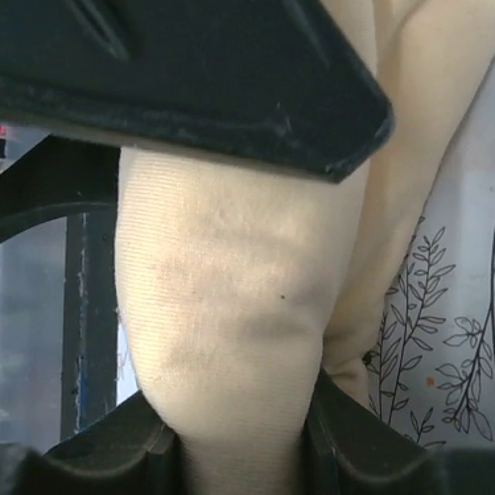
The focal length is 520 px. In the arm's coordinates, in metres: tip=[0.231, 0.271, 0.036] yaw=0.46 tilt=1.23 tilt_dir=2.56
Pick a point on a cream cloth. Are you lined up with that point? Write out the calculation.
Cream cloth: at (255, 275)
Spot straight below the gripper: (318, 355)
Gap right in the image ≈ 0.053 m (measured parallel to the ground, though from here the point appears left of the landing spot)
Gap up in the image ≈ 0.016 m
Image right, in the arm's axes = (cos(yaw), sin(yaw)) = (cos(0.46), sin(0.46)) = (0.896, 0.444)
Image up, in the arm's axes = (-sin(yaw), cos(yaw)) = (-0.444, 0.896)
Move = gap right · image right + gap up · image up = 0.053 · (0.896, 0.444) + 0.016 · (-0.444, 0.896) = (0.040, 0.038) m
New position = tip + move = (0.231, 0.271) + (0.040, 0.038) = (0.271, 0.309) m
Length of the move = √(0.040² + 0.038²) = 0.055 m
Lined up (within 0.02 m)? 0.055 ≥ 0.02, so no
